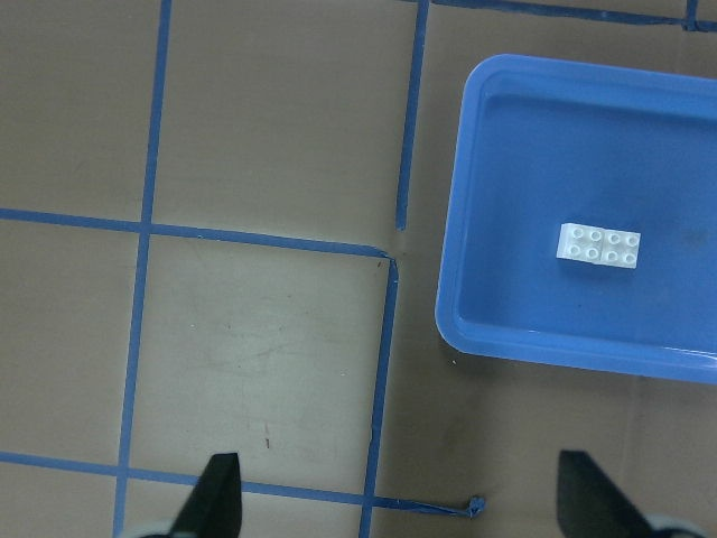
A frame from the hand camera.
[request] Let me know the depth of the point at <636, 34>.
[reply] 479 millimetres.
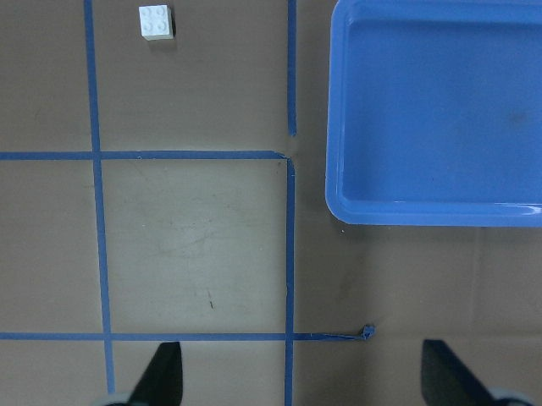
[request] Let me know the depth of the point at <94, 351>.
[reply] 524 millimetres.
